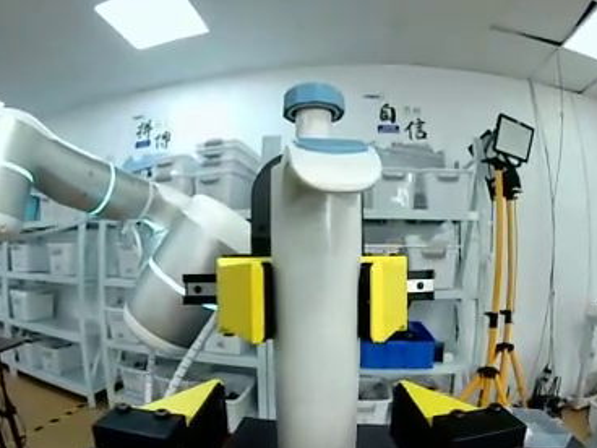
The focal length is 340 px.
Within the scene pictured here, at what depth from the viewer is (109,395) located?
76.32 inches

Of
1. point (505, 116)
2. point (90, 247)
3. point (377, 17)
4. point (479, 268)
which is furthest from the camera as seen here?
point (90, 247)

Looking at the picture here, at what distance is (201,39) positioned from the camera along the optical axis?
215.1 cm

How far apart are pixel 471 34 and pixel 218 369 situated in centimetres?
284.8

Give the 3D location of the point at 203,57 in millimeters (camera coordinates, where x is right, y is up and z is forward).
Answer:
(-737, 1306, 2375)

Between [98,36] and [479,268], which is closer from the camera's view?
[479,268]

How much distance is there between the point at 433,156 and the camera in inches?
89.62

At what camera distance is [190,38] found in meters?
2.117

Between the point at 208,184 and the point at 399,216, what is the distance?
43.23 inches

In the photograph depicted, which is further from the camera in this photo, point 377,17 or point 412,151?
point 412,151

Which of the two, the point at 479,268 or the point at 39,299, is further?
the point at 39,299

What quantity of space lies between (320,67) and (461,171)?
56.11 inches

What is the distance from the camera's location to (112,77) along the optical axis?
2.475 m

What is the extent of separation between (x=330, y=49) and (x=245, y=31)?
627 millimetres

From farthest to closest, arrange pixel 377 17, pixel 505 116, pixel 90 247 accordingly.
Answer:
1. pixel 90 247
2. pixel 377 17
3. pixel 505 116

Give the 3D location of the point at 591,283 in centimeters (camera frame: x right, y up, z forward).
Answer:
(235.0, -39.7, 197.3)

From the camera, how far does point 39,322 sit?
219.8cm

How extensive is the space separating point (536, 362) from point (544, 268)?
2.375 feet

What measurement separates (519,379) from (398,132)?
188.6 cm

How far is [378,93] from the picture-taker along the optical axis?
94.86 inches

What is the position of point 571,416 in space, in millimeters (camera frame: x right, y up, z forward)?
(1974, -1318, 1568)

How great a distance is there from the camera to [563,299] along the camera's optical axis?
2.001 metres

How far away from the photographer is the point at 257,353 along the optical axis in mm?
1836
